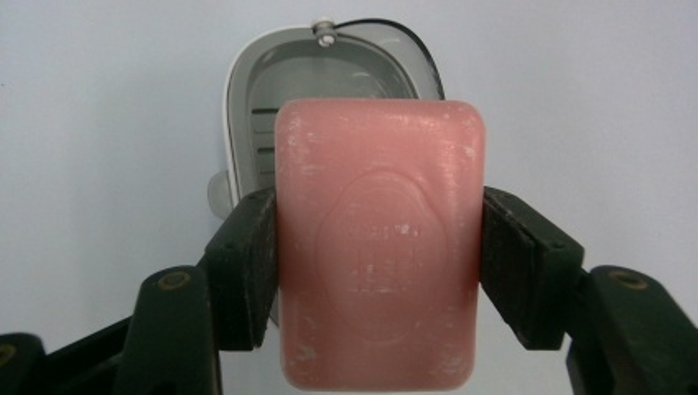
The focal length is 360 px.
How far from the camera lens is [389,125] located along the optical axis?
3.09 inches

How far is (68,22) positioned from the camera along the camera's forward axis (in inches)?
7.18

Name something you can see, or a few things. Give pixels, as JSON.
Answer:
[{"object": "soap dish", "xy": [254, 106]}]

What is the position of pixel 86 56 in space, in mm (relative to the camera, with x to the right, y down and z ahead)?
(-134, -72, 181)

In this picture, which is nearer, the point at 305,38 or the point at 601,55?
the point at 305,38

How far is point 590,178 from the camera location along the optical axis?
20.0 centimetres

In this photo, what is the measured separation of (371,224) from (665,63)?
0.810 ft

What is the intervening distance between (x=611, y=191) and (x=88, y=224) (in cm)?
27.6

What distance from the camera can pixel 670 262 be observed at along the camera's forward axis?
19.8 cm

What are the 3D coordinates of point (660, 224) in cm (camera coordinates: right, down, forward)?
(17.7, 1.6, 20.1)

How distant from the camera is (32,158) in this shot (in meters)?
0.172

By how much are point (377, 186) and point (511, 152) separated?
14.7 centimetres

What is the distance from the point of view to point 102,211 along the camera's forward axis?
0.172 m

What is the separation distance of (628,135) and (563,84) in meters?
0.048

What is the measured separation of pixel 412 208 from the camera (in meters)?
0.078

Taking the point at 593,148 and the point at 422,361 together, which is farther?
the point at 593,148

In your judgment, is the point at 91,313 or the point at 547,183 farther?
the point at 547,183

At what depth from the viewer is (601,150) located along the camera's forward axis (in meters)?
0.203
